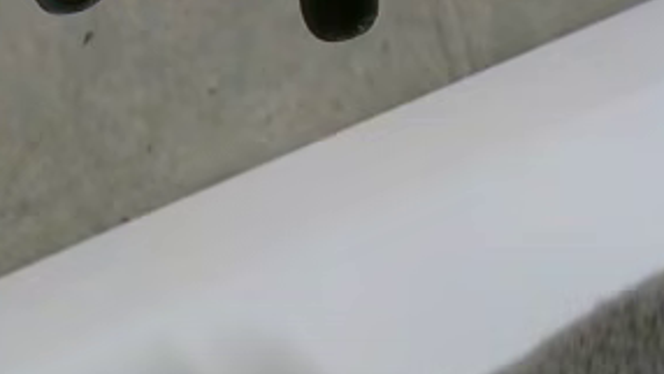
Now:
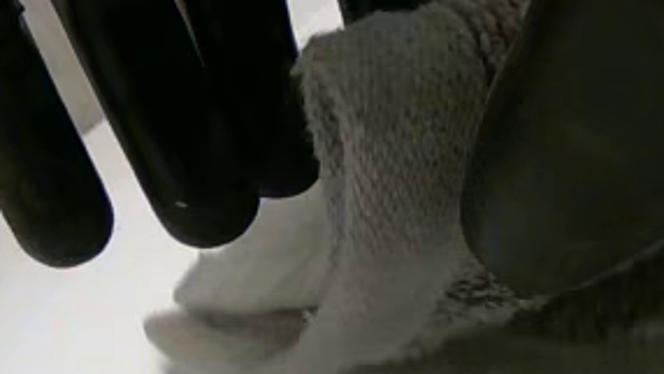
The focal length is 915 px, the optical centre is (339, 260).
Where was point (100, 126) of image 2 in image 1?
[436, 95]
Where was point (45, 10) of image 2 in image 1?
out of view
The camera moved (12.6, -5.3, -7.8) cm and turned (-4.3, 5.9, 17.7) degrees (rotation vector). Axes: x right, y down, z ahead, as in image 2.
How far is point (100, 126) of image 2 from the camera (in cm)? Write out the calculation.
Same point in image 1: (436, 95)
Lens distortion: small
With the camera's turn undone = (436, 95) rotated by (4.3, -5.9, -17.7) degrees = (278, 17)
Parallax in x = 278 - 100 = 178 px
Pixels from centre = 278 - 339 = -61 px
Depth = (focal length * move right - pixels from centre * move ahead) / parallax = (915 * 12.6 - (-61) * (-7.8)) / 178 = (11529 - 475.8) / 178 = 11053.2 / 178 = 62.1 cm
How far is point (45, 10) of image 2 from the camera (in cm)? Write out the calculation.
Same point in image 1: out of view, so can't triangulate
Estimated depth: about 60.1 cm
